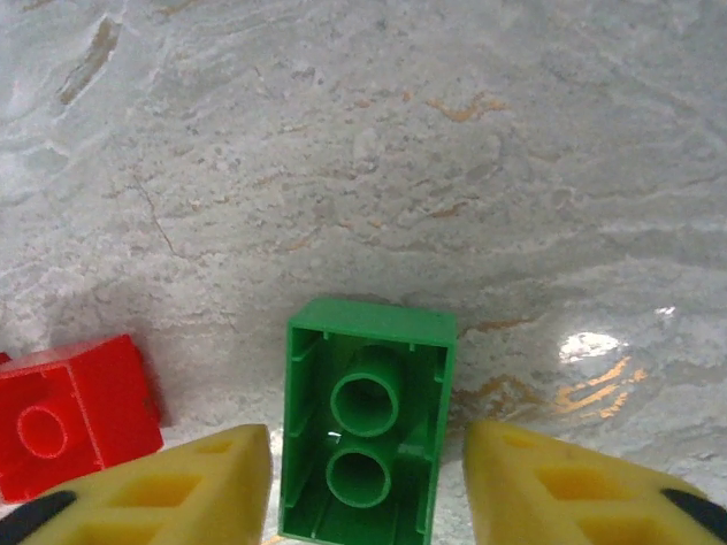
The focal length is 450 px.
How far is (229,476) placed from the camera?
7.0 centimetres

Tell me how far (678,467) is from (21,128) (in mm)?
176

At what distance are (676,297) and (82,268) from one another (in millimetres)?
141

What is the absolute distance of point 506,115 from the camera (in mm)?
92

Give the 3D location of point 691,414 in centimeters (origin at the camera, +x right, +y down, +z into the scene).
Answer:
(7.1, 3.1, 9.5)

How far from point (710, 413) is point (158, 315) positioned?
0.130 meters

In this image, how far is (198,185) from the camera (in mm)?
107

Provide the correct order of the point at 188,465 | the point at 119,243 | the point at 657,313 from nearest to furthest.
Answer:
1. the point at 188,465
2. the point at 657,313
3. the point at 119,243

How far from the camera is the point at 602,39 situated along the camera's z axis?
3.42 inches

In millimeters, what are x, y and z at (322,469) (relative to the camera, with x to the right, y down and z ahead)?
(-9, 46, 104)

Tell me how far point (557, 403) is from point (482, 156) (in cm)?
5.7

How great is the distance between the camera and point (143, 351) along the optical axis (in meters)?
0.118

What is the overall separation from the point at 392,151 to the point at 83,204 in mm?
80

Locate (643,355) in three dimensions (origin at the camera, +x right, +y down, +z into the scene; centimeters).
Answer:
(6.0, 1.8, 9.5)

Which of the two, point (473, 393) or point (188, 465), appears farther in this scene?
point (473, 393)

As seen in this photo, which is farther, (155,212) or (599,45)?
(155,212)

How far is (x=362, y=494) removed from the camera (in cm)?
9.2

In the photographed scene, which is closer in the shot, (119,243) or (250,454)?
(250,454)

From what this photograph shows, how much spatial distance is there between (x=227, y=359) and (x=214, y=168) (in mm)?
47

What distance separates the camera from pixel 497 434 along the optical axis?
0.083 m

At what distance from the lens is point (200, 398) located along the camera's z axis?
0.117 m

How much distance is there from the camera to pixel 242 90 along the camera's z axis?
0.333 ft

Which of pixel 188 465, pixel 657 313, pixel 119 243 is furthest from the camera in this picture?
pixel 119 243
